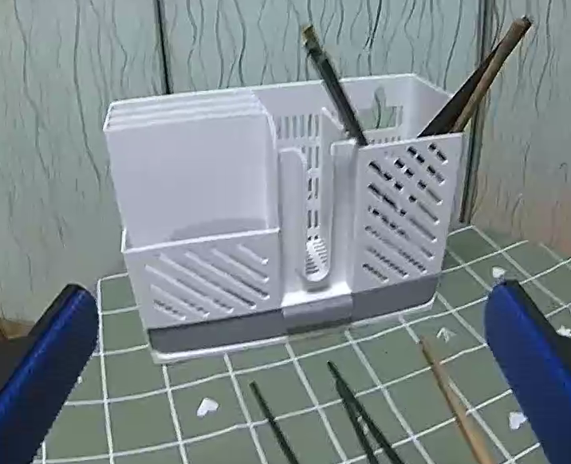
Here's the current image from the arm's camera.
Q1. Depth estimate for the white utensil holder at (x=209, y=204), please. I need it in centimetres.
A1. approx. 32.3 centimeters

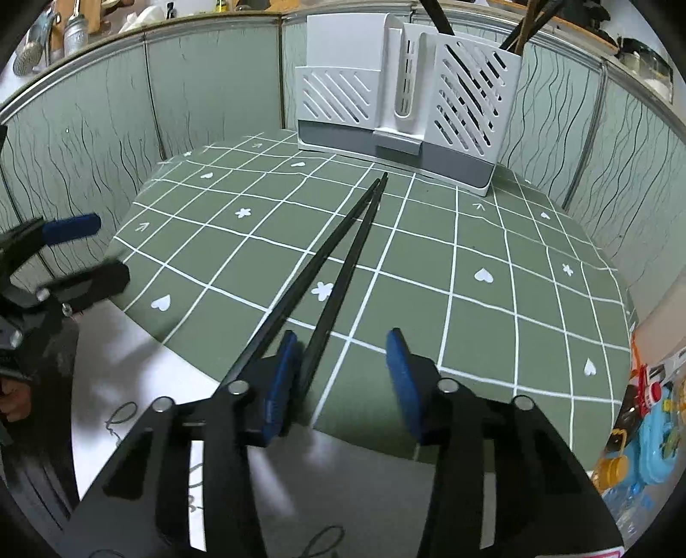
Q2. Depth estimate for the white utensil holder at (x=403, y=94), please. I need it in centimetres.
A2. approx. 21.9 centimeters

